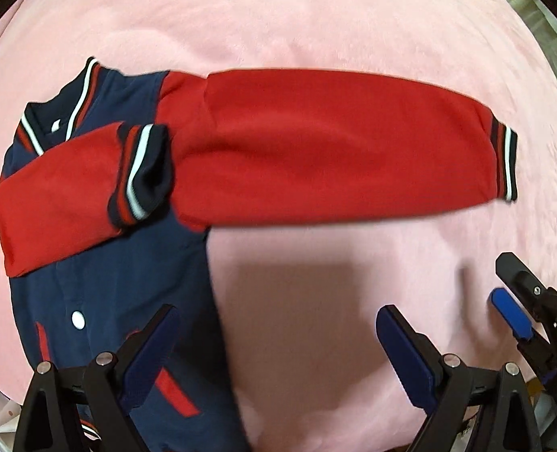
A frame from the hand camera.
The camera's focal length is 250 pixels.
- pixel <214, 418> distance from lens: 0.144 m
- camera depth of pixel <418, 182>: 0.144 m
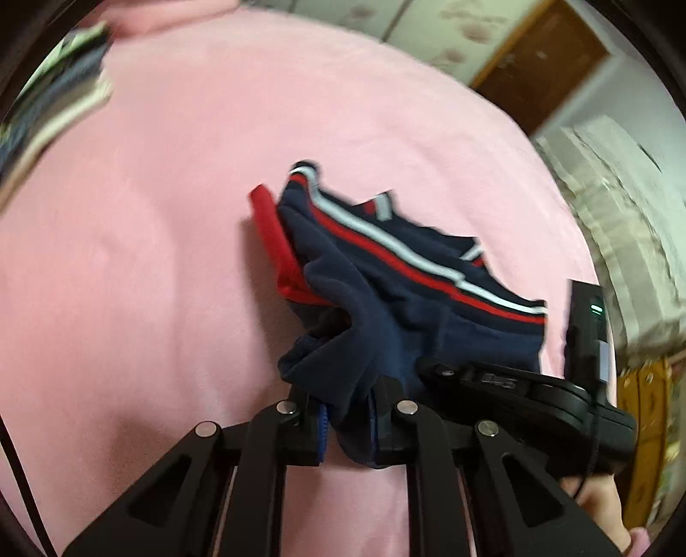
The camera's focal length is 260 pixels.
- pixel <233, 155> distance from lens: 0.178 m
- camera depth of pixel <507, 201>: 0.335 m
